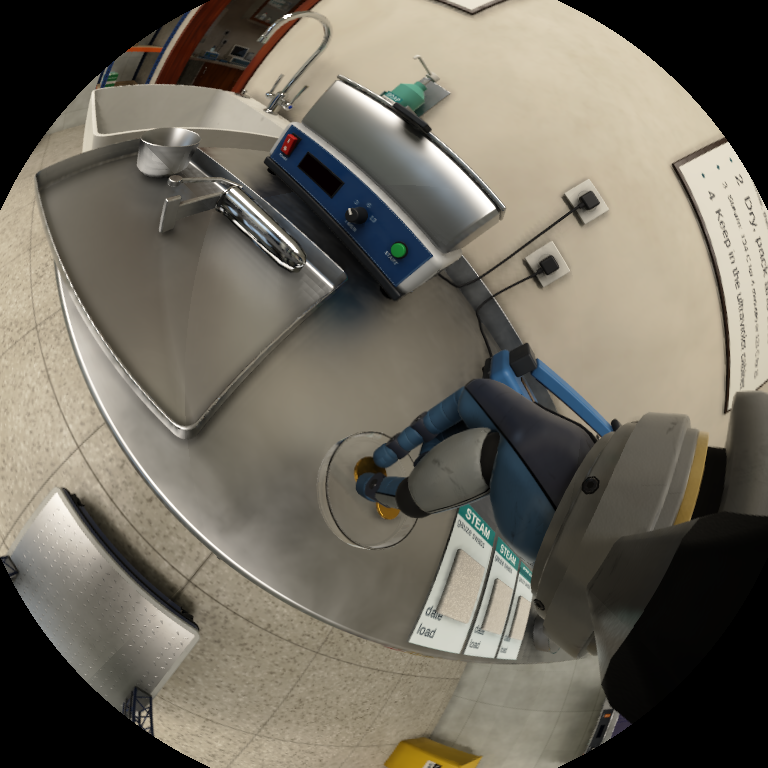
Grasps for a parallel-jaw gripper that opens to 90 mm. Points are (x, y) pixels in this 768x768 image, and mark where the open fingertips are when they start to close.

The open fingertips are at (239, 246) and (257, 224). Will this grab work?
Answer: Yes

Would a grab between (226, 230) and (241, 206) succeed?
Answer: Yes

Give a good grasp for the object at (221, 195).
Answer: [[147, 222], [187, 232]]

